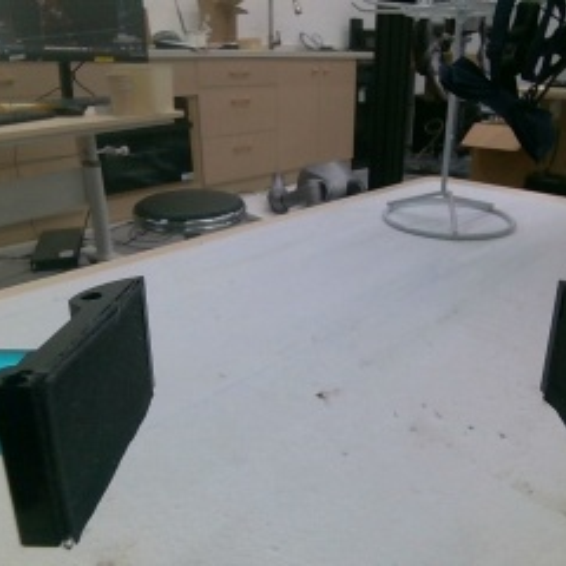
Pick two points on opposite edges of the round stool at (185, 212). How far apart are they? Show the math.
Actual span ~ 29.6 cm
Opposite edges: (135, 212), (244, 212)
Apparent span = 244 - 135 = 109 px
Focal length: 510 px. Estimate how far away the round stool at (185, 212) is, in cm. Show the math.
Distance = focal length * actual span / apparent span = 510 * 29.6 / 109 = 138.5 cm
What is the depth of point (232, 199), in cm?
151.3
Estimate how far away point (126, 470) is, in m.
0.219
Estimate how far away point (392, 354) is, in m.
0.303
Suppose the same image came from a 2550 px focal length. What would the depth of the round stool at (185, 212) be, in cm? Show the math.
Distance = focal length * actual span / apparent span = 2550 * 29.6 / 109 = 692.5 cm
